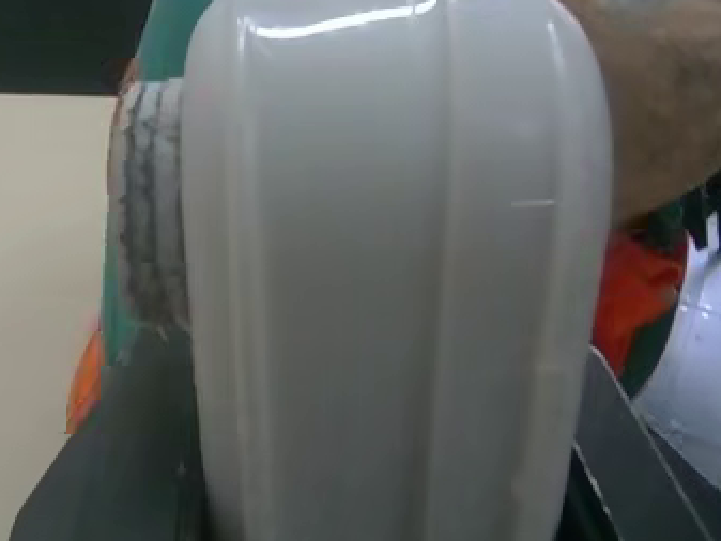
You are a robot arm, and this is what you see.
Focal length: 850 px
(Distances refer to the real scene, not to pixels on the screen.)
Estimate the distance that separates the spot at x=206, y=398 and the spot at x=555, y=452. 2.5 centimetres
From this vantage point, how far off is the spot at x=135, y=221? 6.6 centimetres
please estimate depth for the spot at x=236, y=522 6.1 centimetres
How far is it from the spot at x=236, y=522 over to the spot at x=215, y=430? 0.7 centimetres
Estimate the camera's range to the spot at x=484, y=298. 5.9 centimetres
